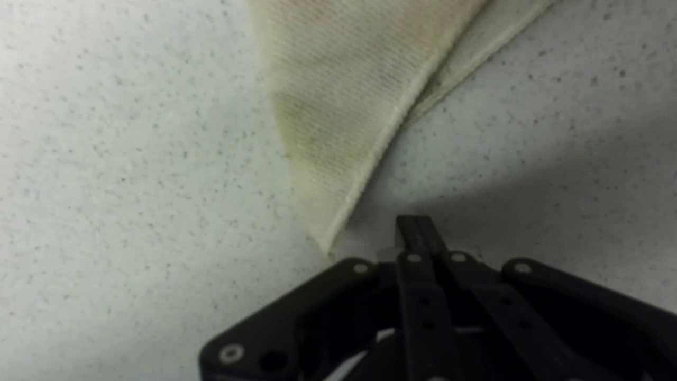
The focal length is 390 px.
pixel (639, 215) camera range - 0.167 metres
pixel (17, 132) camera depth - 0.166 metres
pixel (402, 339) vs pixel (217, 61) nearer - Pixel (402, 339)
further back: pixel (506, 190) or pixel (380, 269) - Pixel (506, 190)
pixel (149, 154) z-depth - 0.168 metres
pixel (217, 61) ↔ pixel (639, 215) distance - 0.185 metres
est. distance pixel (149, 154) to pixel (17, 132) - 0.056 metres
